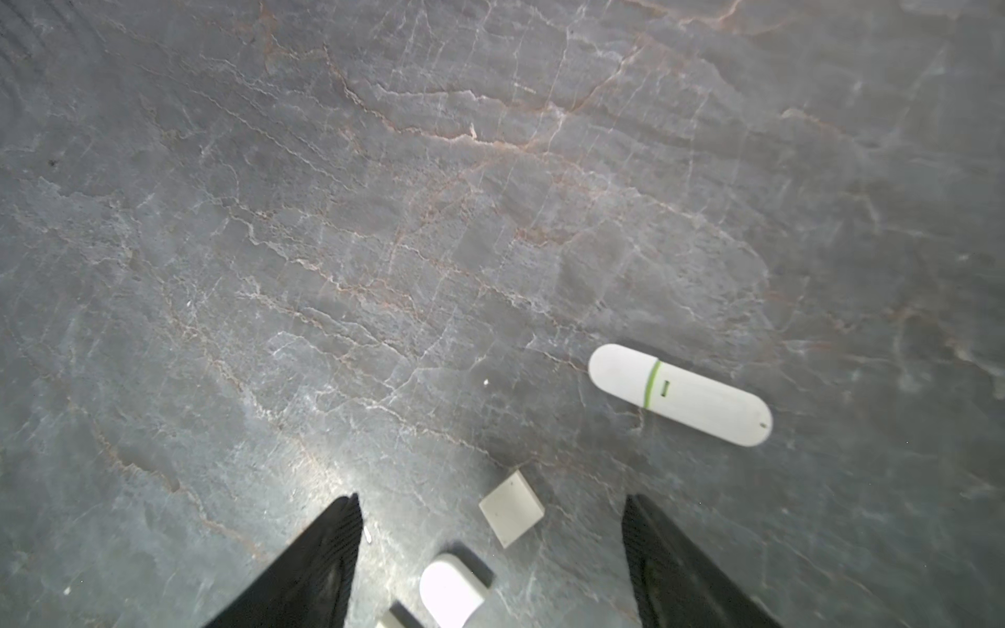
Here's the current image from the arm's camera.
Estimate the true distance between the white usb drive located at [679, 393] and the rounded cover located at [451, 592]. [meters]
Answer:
0.102 meters
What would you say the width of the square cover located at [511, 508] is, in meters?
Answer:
0.019 meters
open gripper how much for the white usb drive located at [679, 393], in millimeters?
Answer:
17 millimeters
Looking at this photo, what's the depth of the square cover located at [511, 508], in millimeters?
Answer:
123 millimeters
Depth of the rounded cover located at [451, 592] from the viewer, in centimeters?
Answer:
12.1 centimeters
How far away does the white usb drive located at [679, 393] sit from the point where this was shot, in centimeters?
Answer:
12.1 centimeters
